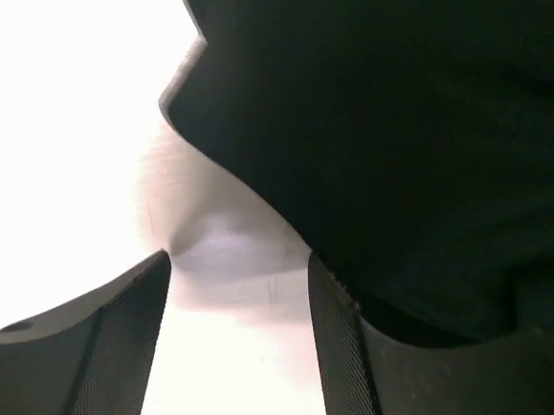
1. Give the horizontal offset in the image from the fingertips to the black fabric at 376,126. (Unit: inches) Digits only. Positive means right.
1.9
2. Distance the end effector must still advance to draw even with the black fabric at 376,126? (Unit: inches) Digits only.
0.9
